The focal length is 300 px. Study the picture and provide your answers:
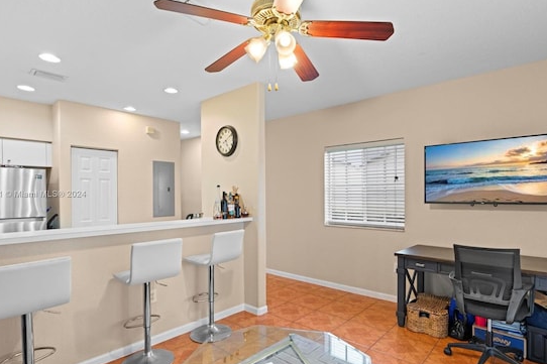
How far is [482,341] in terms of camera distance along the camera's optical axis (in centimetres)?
275

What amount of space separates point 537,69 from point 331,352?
10.7ft

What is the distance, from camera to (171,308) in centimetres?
305

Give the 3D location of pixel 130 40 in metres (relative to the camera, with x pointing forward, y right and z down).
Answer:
(2.63, -1.19, -1.18)

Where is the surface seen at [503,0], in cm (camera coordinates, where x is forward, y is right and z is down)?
(202, 151, -119)

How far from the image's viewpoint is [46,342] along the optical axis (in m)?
2.29

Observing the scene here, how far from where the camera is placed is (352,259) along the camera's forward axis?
168 inches

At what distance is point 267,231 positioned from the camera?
545 cm

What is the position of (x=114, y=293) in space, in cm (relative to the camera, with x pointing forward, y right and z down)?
(267, -140, 99)

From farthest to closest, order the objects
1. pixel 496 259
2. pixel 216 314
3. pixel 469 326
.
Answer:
pixel 216 314
pixel 469 326
pixel 496 259

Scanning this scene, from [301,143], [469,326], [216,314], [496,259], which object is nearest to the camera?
[496,259]

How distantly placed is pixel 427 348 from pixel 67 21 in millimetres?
4020

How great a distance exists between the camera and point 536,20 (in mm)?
2245

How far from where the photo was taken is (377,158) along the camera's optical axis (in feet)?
13.5

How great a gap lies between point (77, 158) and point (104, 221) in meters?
0.99

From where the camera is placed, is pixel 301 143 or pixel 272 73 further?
pixel 301 143

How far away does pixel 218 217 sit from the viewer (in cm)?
365

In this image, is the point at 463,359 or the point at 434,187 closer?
the point at 463,359

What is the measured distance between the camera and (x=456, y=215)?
3.38 metres

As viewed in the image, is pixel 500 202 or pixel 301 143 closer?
pixel 500 202

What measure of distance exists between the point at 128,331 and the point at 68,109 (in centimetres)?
330

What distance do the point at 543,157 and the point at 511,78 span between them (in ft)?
2.88

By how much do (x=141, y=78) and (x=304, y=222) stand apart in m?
3.02
